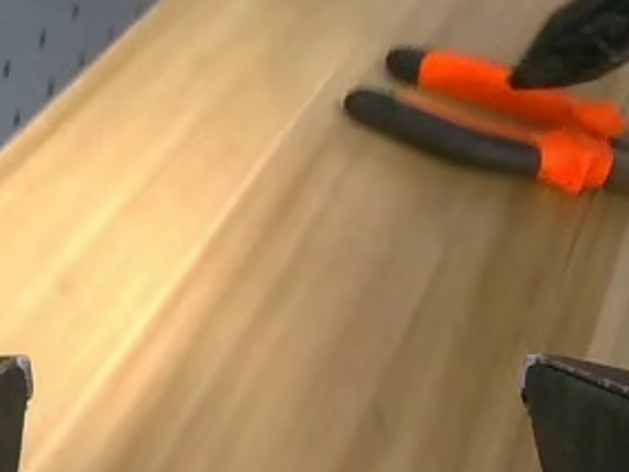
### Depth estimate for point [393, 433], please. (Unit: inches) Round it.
11 in

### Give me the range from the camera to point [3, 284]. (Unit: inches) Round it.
12 in

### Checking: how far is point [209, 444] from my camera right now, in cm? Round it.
26 cm

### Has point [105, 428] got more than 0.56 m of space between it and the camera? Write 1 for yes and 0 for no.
0

